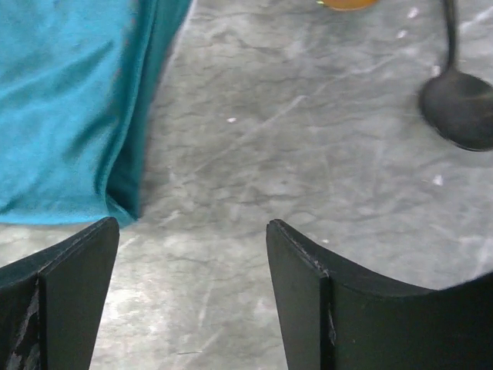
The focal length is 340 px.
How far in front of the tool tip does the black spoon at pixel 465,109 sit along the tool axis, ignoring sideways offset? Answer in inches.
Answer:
2.9in ahead.
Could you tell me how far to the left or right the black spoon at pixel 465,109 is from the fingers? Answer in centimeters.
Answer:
15.6cm to the right, more or less.
